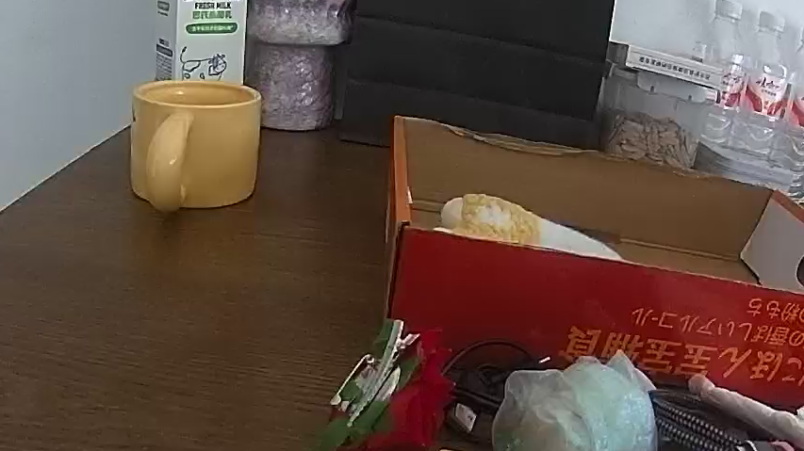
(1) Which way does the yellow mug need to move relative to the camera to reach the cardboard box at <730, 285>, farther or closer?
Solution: closer
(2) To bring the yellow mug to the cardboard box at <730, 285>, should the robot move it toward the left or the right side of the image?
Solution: right
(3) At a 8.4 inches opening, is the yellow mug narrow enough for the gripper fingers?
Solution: yes
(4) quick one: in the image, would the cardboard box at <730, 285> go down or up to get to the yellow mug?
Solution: up
